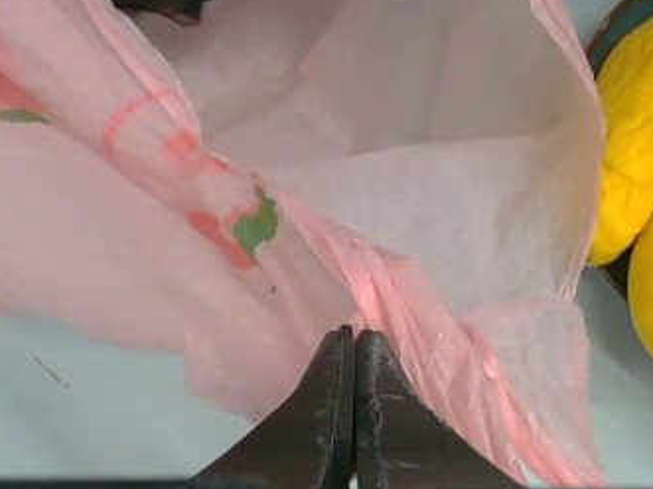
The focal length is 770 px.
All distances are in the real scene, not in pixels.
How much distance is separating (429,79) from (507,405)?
222 mm

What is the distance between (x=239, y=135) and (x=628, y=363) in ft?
0.724

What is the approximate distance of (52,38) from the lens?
226mm

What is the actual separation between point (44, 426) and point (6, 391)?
2.9 centimetres

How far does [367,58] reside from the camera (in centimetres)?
37.2

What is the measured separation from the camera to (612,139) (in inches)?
12.21

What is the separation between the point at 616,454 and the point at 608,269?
89mm

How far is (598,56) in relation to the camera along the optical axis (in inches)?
13.97

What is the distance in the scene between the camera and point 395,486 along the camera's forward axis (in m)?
0.077

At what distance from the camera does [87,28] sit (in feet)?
0.736

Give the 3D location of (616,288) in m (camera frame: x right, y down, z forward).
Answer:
(0.133, 0.020, 0.345)

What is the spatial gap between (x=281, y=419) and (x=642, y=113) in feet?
0.856

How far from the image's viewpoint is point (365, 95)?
37.4cm

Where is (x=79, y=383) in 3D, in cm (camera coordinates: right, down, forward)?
(-12.7, 7.2, 40.1)

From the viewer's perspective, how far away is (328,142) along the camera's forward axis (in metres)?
0.383

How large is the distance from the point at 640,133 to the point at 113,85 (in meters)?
0.207

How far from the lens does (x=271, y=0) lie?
1.256 feet

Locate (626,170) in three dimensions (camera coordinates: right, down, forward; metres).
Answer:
(0.121, -0.030, 0.306)
